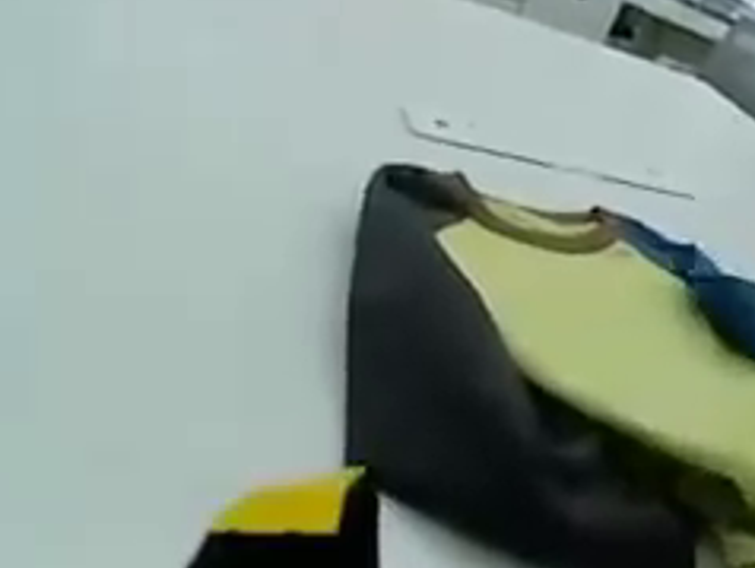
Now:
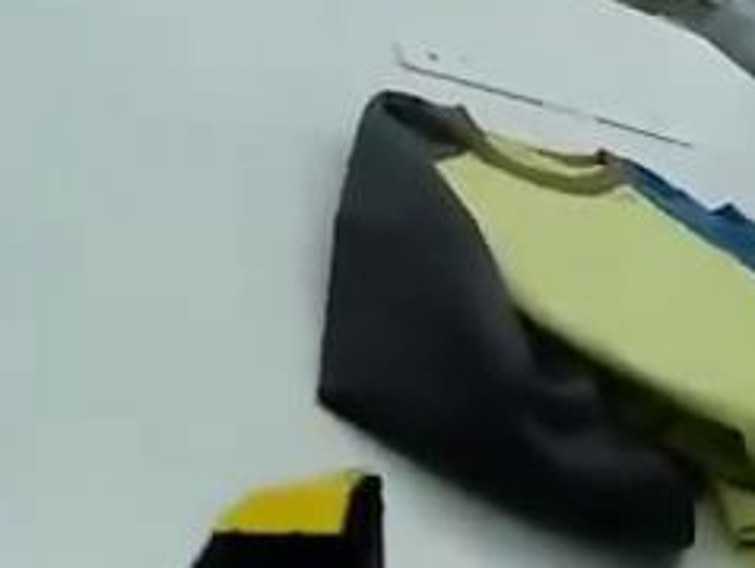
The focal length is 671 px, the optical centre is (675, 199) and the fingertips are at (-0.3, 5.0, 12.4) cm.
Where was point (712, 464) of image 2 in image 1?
[710, 511]
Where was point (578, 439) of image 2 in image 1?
[586, 496]
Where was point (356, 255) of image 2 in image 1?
[369, 327]
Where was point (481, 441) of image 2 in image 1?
[496, 501]
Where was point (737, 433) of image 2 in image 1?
[731, 480]
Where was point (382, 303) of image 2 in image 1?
[397, 372]
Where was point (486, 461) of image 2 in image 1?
[500, 518]
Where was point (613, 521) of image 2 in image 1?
out of view
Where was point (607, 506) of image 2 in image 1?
[615, 554]
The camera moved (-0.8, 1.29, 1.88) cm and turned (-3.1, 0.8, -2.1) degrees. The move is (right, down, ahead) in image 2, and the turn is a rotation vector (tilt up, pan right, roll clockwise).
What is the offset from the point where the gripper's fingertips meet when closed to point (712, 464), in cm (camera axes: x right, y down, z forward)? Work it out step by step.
Match in image 1: (710, 511)
Lens distortion: significant, but it mostly cancels in the depth
With the camera's turn undone = (710, 511) rotated by (3.1, -0.8, 2.1) degrees = (689, 469)
Parallax in x = 689 − 712 = -23 px
Pixels from centre = 689 − 675 = 14 px
Depth = (focal length × move right − pixels from centre × move ahead) / parallax = (671 × (-0.8) − 14 × 1.88) / (-23) = (-536.8 − 26.32) / (-23) = -563.12 / (-23) = 24.5 cm
Right of the camera ≈ 1.4 cm
Down from the camera ≈ 10.3 cm
From the fingertips = (right, down, depth) − fingertips = (1.4, 10.3, 24.5) − (-0.3, 5.0, 12.4) = (1.7, 5.3, 12.1) cm
If I closed now, would that point be between the fingertips? no
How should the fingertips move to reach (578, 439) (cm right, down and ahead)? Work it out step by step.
Match in image 1: (586, 496)
Lens distortion: too large to triangulate
Depth ≈ 19.4 cm
Right of the camera ≈ -3.0 cm
Down from the camera ≈ 7.3 cm
From the fingertips = (right, down, depth) − fingertips = (-3.0, 7.3, 19.4) − (-0.3, 5.0, 12.4) = (-2.7, 2.3, 7.0) cm
If I closed now, would that point be between the fingertips? no
